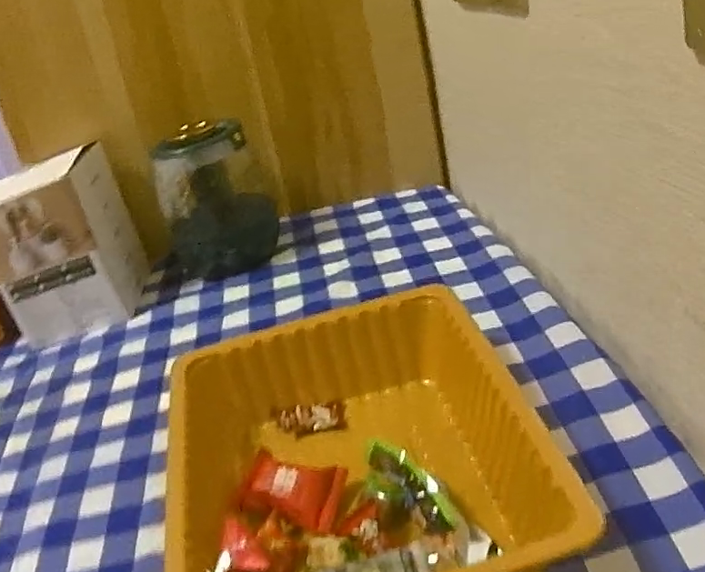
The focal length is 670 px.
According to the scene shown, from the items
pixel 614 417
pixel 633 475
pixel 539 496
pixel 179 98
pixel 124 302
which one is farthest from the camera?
pixel 179 98

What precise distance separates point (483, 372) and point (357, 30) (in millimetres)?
522

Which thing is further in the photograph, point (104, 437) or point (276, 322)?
point (276, 322)

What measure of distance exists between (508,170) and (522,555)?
17.76 inches

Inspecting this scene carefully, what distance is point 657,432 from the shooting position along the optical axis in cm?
41.5

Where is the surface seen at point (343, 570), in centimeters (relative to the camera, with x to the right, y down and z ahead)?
(-0.5, 15.2, 34.2)

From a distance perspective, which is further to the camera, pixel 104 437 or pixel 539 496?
pixel 104 437

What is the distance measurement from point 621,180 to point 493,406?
0.18 m

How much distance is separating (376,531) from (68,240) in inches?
19.05

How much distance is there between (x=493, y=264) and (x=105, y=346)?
16.12 inches

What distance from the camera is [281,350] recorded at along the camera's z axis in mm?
502

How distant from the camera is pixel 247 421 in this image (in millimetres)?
508

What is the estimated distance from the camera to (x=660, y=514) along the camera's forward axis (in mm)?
356

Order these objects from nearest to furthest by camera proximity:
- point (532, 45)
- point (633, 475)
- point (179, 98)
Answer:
point (633, 475) < point (532, 45) < point (179, 98)

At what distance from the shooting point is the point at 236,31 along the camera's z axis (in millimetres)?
758

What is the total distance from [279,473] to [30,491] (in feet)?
0.81

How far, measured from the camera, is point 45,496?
1.615ft

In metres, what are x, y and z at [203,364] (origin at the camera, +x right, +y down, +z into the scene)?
(-0.110, 0.056, 0.494)

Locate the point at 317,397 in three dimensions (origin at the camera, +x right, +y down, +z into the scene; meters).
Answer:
(-0.026, 0.085, 0.513)

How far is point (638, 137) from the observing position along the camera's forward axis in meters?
0.39

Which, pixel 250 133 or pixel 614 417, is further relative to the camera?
pixel 250 133

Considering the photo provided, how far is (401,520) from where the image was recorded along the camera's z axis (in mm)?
373

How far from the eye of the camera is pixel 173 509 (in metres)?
0.35
